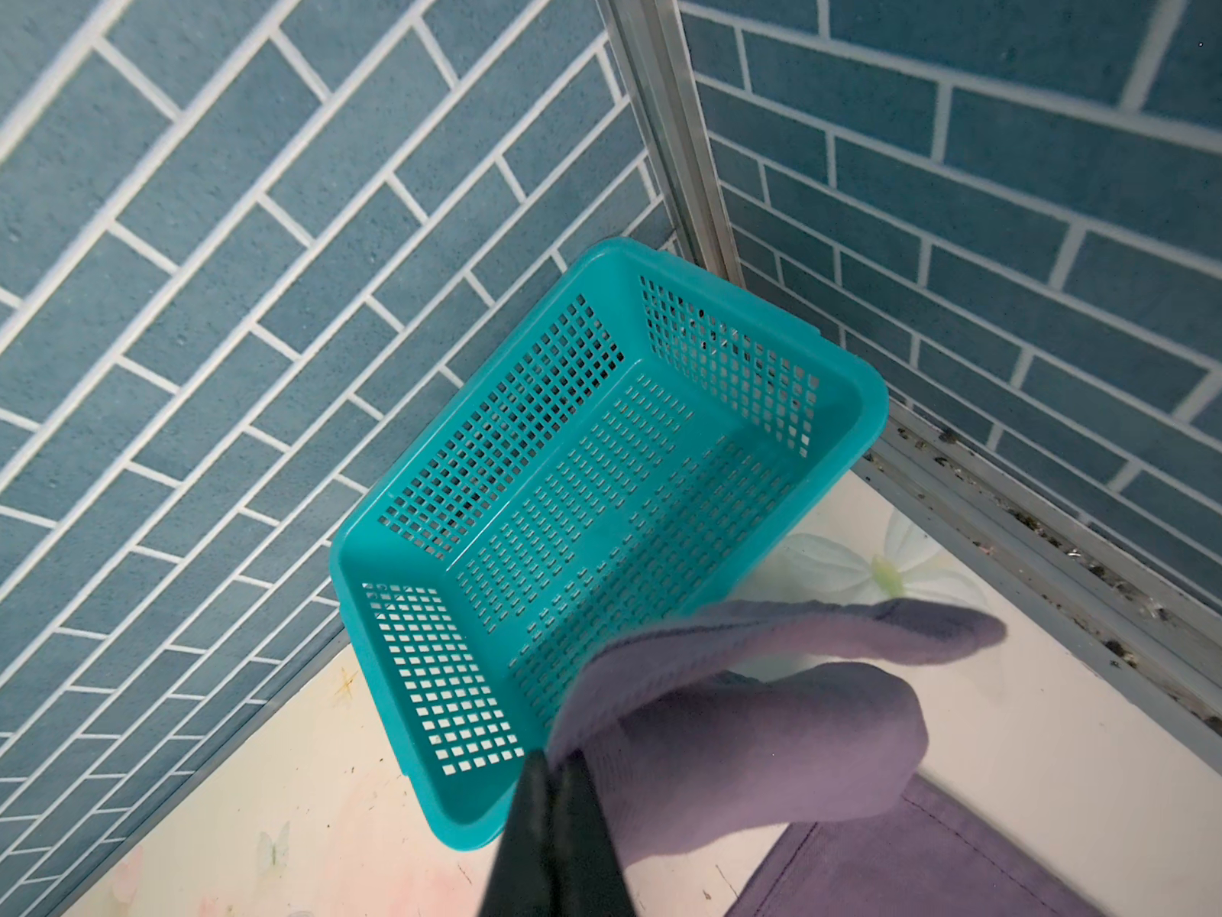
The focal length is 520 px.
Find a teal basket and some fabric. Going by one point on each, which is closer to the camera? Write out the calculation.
Teal basket: at (666, 415), depth ≈ 45.6 cm
Fabric: at (910, 861), depth ≈ 28.1 cm
Compare the depths: 28.1 < 45.6
Closer to the camera: fabric
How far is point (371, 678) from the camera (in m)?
0.363
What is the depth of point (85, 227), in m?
0.263
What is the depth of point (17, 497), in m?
0.324
